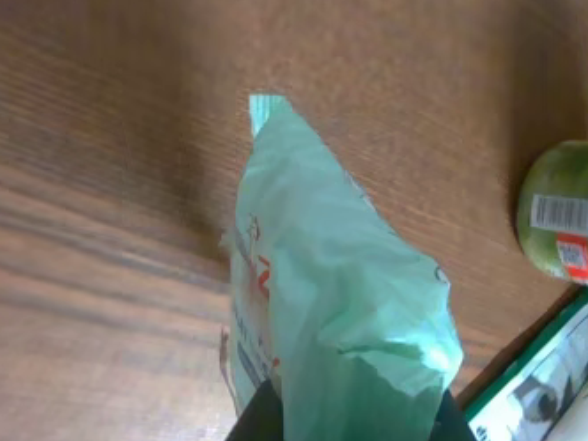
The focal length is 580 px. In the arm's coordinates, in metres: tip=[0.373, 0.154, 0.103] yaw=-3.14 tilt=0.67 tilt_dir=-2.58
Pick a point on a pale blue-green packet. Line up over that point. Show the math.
Pale blue-green packet: pixel (342, 328)
Going straight down, the gripper lands at: (153, 282)
Gap right in the image ≈ -0.007 m (as if seen from straight overhead; perspective puts the point's pixel right of the landing spot)
Gap up in the image ≈ 0.018 m (as if seen from straight overhead; perspective puts the point's pixel below the landing spot)
Image right, in the arm's axes = (cos(yaw), sin(yaw)) = (cos(-3.14), sin(-3.14)) = (-1.000, -0.002)
Image up, in the arm's axes = (-sin(yaw), cos(yaw)) = (0.002, -1.000)
Move = gap right * image right + gap up * image up = -0.007 * (-1.000, -0.002) + 0.018 * (0.002, -1.000) = (0.007, -0.018) m
New position = tip + move = (0.373, 0.154) + (0.007, -0.018) = (0.380, 0.136) m
Length of the move = sqrt(0.007^2 + (-0.018)^2) = 0.019 m
Lined up before moving (within 0.02 m)? 0.019 < 0.02, so yes
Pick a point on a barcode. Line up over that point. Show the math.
Barcode: pixel (558, 213)
Going straight down, the gripper lands at: (153, 282)
Gap right in the image ≈ 0.165 m
Gap up in the image ≈ 0.017 m
Image right, in the arm's axes = (cos(yaw), sin(yaw)) = (cos(-3.14), sin(-3.14)) = (-1.000, -0.002)
Image up, in the arm's axes = (-sin(yaw), cos(yaw)) = (0.002, -1.000)
Move = gap right * image right + gap up * image up = 0.165 * (-1.000, -0.002) + 0.017 * (0.002, -1.000) = (-0.165, -0.017) m
New position = tip + move = (0.373, 0.154) + (-0.165, -0.017) = (0.208, 0.137) m
Length of the move = sqrt((-0.165)^2 + (-0.017)^2) = 0.166 m
Lined up before moving (within 0.02 m)? 0.166 >= 0.02, so no
